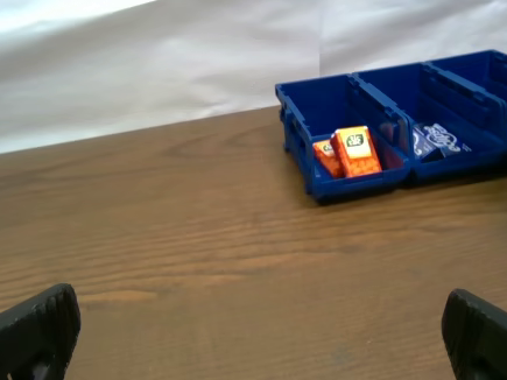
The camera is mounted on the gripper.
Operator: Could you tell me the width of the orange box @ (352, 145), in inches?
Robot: 1.5 inches wide.
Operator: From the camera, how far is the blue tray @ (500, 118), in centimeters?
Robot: Its depth is about 37.0 centimeters.
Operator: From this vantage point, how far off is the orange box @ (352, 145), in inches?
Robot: Looks like 15.5 inches.
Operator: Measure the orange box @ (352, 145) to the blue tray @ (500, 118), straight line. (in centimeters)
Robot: It's about 14.5 centimeters.
